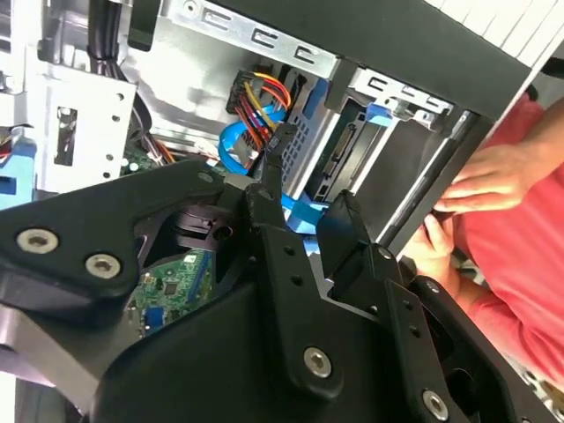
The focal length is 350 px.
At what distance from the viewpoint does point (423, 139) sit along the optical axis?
262 millimetres

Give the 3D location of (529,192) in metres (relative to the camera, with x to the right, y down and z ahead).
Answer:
(0.460, -0.032, 0.640)

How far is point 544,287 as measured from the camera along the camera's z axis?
0.612 meters

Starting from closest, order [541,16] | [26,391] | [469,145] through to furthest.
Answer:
[541,16]
[469,145]
[26,391]

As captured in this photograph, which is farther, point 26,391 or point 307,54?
point 26,391

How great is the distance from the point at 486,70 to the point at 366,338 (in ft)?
0.632

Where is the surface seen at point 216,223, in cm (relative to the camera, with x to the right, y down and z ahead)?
(-2.1, 0.4, 11.3)

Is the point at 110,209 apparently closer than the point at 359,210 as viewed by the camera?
Yes

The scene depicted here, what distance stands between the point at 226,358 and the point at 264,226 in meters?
0.039

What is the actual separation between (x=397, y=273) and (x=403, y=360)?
4.6 centimetres

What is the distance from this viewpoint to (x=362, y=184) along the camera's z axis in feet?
1.067

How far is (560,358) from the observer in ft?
1.969

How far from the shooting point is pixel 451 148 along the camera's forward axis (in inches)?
9.38

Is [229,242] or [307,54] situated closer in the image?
[229,242]

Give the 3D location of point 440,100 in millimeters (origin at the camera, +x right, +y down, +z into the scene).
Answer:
(96, -66, 208)

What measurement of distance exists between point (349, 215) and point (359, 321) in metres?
0.064

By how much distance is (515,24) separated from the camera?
19.0 cm

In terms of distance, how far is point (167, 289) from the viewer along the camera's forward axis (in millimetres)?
442

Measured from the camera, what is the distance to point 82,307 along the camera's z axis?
0.061 metres

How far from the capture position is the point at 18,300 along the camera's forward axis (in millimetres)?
61

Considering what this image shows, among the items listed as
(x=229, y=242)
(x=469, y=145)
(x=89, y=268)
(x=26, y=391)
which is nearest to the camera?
(x=89, y=268)

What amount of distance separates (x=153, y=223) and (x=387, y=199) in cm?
22.7

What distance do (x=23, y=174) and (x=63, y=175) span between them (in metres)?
0.017
